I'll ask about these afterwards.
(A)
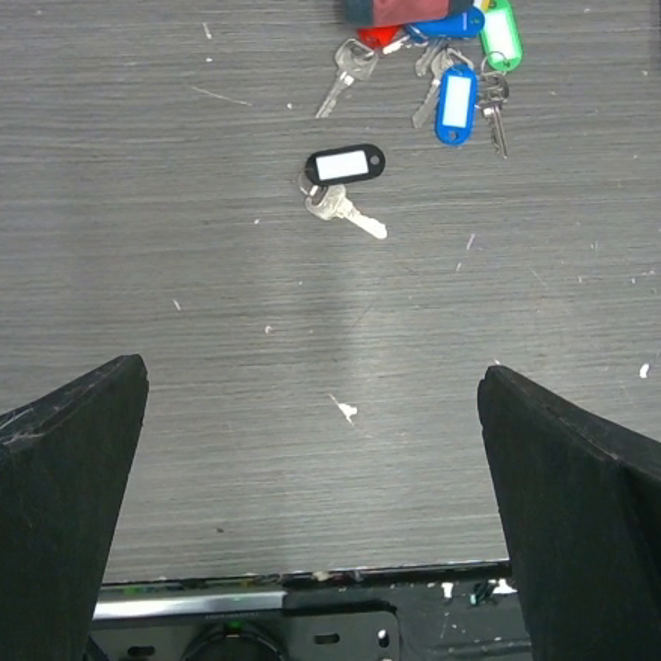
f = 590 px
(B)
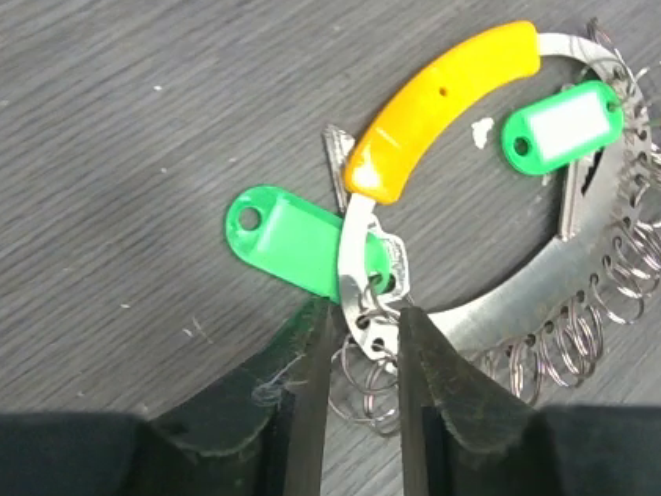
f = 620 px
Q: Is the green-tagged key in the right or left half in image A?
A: right
